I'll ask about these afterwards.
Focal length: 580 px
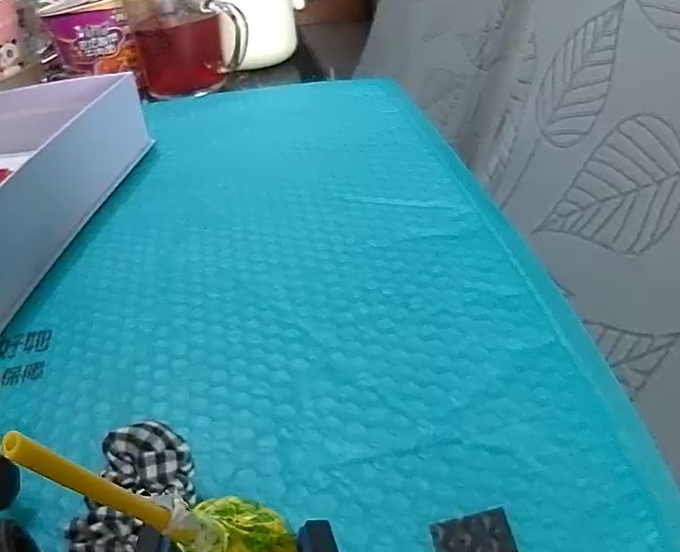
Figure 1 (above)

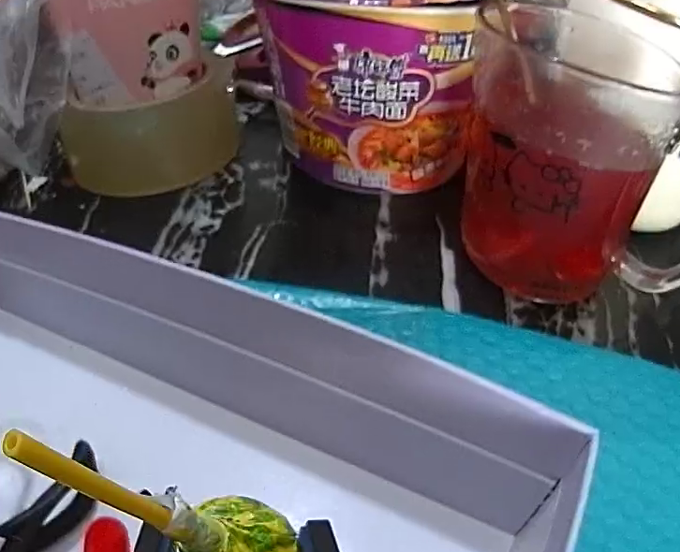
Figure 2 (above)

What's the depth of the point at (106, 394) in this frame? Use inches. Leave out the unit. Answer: 7.1
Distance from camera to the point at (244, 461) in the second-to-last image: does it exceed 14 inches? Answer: no
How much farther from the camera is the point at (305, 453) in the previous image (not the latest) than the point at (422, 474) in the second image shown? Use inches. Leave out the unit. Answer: 1.4
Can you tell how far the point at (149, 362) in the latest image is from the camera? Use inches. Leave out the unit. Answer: 7.0
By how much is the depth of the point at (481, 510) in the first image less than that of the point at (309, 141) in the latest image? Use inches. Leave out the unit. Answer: 4.7
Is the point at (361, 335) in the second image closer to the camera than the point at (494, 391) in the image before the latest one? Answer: yes
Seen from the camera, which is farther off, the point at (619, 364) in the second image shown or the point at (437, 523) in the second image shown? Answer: point at (619, 364) in the second image shown
